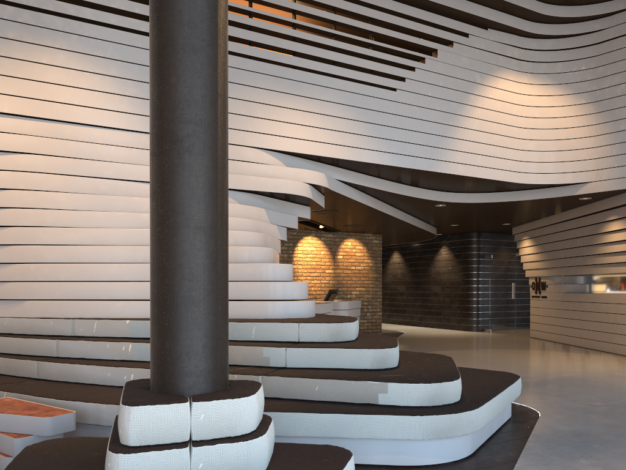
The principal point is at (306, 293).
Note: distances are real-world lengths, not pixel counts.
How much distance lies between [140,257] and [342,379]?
8.56 ft

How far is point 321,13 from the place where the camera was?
6944 mm

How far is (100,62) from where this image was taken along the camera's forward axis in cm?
561

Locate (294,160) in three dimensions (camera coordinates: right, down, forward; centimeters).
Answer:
(-15, -170, 689)

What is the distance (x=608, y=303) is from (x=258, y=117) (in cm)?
775

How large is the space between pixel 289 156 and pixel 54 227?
2.91m

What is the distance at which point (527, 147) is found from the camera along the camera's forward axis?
8746mm

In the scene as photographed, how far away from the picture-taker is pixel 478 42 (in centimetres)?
826

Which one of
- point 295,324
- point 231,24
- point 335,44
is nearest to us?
point 295,324

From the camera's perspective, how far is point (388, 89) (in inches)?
297

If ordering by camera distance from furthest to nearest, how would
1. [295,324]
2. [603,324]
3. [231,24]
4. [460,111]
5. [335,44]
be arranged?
1. [603,324]
2. [460,111]
3. [335,44]
4. [231,24]
5. [295,324]

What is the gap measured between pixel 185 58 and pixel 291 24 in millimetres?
4930

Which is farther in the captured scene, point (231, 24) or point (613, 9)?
point (613, 9)

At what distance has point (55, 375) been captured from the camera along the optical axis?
4.71 metres

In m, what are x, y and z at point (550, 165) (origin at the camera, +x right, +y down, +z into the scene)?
(3.97, -2.08, 8.79)

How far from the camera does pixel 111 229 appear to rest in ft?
17.8

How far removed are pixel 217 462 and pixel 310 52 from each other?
589 cm

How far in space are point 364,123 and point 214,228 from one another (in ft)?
17.2

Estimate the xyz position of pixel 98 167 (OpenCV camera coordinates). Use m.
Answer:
(-2.16, -1.31, 5.60)

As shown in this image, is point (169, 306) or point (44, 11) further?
point (44, 11)

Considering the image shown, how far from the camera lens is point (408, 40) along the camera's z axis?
7.62 m

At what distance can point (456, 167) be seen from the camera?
8042 mm

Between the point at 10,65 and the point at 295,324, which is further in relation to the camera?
the point at 10,65
